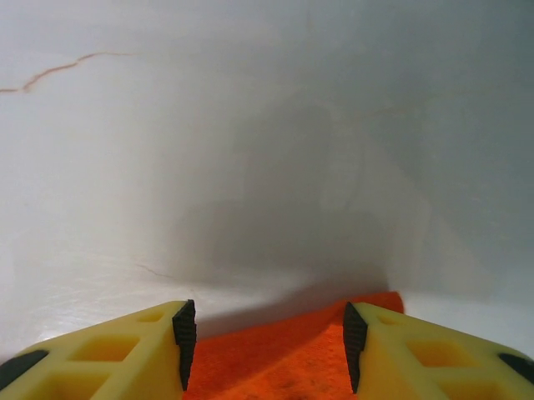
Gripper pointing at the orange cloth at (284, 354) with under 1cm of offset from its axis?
No.
